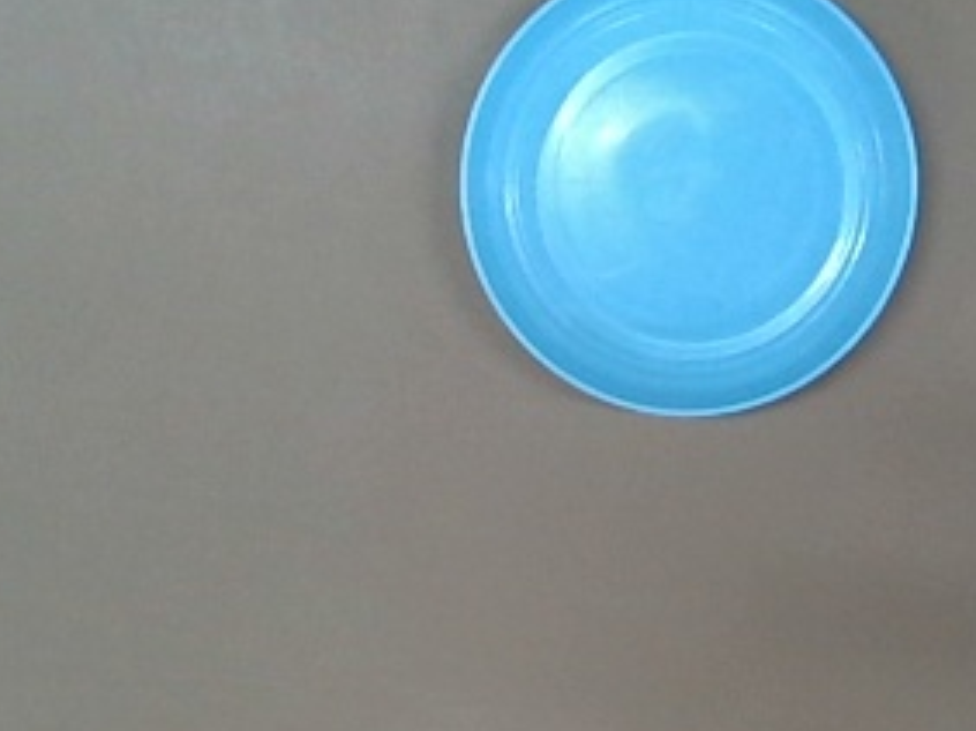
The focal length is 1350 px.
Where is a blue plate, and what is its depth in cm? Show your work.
Pixel: (690, 157)
Endpoints: (462, 183), (915, 183)
Apparent size = 915 - 462 = 453 px
Physical size ≈ 19.8 cm
Distance = focal length × physical size / apparent size = 1350 × 19.8 / 453 = 59.0 cm
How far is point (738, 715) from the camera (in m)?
0.649
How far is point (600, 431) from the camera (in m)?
0.627
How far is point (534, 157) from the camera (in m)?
0.596
